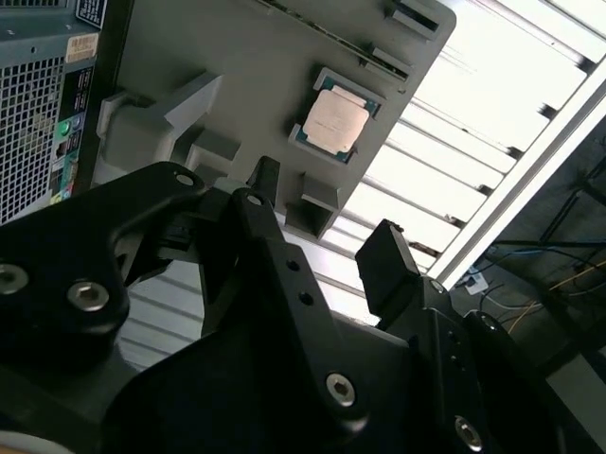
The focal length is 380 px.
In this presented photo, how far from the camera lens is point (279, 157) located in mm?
325

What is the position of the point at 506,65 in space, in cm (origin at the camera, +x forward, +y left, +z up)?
(28.9, -15.9, 12.4)

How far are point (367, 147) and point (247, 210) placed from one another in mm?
235

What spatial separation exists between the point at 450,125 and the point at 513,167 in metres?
0.074

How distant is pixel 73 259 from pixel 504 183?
0.355 metres

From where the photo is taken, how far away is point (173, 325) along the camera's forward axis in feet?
1.453

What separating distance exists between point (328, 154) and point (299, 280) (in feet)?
0.788

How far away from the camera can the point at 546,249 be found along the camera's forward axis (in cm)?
129.2

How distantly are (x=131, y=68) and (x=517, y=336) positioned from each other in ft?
5.687

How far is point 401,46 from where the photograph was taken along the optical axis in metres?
0.278

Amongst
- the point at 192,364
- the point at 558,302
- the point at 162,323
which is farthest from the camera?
the point at 558,302

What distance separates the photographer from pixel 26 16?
0.213 m

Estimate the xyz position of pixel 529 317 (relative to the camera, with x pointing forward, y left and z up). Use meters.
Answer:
(1.495, -0.919, -0.372)

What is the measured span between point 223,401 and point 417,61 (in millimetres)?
288

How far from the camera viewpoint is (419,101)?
0.997ft

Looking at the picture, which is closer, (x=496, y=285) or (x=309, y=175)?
(x=309, y=175)

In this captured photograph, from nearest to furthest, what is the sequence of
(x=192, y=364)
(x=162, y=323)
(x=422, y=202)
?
(x=192, y=364)
(x=422, y=202)
(x=162, y=323)

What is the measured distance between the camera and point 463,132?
12.46 inches

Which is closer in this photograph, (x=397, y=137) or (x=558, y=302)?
(x=397, y=137)

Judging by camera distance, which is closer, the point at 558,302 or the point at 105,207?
the point at 105,207

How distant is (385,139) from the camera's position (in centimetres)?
31.5

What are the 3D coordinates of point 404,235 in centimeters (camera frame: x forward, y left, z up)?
(37.0, -10.2, -1.0)

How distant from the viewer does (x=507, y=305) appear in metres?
1.477
